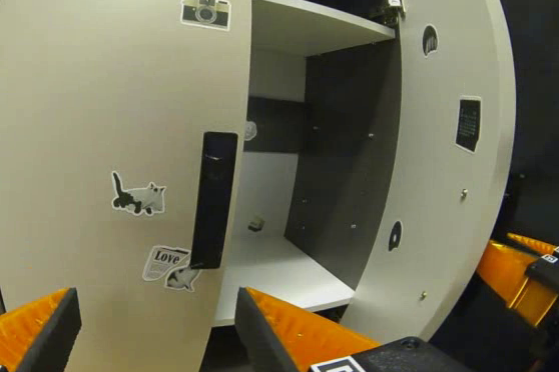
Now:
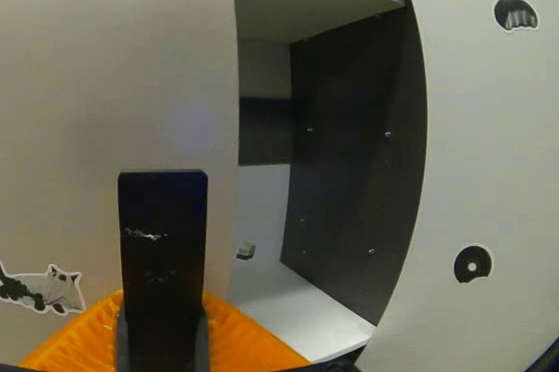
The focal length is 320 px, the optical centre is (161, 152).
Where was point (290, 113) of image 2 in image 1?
[302, 113]
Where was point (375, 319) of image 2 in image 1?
[353, 284]
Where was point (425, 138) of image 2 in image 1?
[396, 141]
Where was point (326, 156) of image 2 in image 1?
[325, 151]
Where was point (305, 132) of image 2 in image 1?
[311, 130]
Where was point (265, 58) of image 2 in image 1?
[286, 68]
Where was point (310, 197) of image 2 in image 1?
[311, 183]
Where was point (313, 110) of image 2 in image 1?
[319, 113]
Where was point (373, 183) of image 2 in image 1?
[357, 173]
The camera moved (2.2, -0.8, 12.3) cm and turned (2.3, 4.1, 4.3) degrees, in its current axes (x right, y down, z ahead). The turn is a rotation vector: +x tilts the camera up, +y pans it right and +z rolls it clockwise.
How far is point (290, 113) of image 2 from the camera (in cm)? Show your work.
Same point in image 1: (302, 113)
Lens distortion: too large to triangulate
Estimated depth ≈ 45.8 cm
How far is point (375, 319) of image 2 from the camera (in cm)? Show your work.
Same point in image 1: (353, 284)
Lens distortion: too large to triangulate
Estimated depth ≈ 27.1 cm
